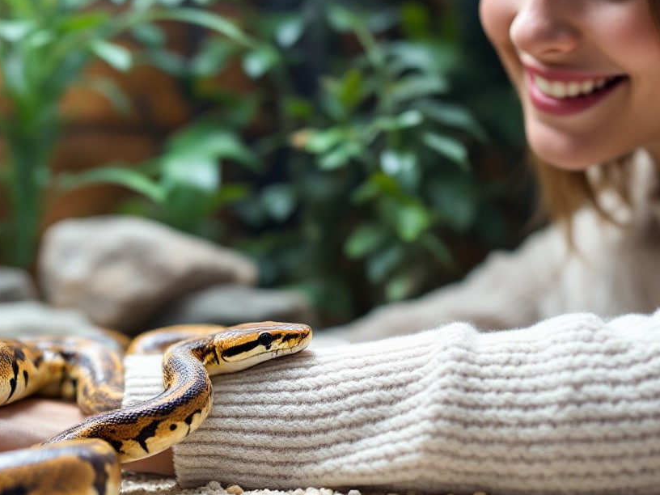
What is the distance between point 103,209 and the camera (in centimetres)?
344

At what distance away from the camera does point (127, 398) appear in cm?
153

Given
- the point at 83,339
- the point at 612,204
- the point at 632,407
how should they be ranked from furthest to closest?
the point at 612,204 → the point at 83,339 → the point at 632,407

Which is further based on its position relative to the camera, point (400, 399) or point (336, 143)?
point (336, 143)

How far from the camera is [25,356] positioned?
1554mm

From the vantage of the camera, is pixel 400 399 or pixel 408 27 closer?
pixel 400 399

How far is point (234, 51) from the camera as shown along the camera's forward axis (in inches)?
133

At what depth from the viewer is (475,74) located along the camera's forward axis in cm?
348

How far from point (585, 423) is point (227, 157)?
8.09 ft

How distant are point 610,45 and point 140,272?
1.86m

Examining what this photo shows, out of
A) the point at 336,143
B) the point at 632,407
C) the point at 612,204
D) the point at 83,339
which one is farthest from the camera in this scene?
the point at 336,143

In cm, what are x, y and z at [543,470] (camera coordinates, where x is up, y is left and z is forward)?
(-36, -34, 134)

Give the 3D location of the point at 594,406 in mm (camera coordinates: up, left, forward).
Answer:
(-257, -428, 1350)

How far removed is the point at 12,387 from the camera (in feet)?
4.89

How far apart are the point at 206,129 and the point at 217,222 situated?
0.58 m

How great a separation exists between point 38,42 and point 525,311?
6.11ft

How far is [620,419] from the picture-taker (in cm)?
134

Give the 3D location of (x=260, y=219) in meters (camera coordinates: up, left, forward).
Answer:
(0.12, 0.31, 3.58)

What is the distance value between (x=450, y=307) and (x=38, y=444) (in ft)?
5.39

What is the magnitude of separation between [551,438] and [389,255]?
74.4 inches

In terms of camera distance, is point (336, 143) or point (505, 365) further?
point (336, 143)

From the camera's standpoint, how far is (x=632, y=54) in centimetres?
171

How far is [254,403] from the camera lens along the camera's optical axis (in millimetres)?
1496
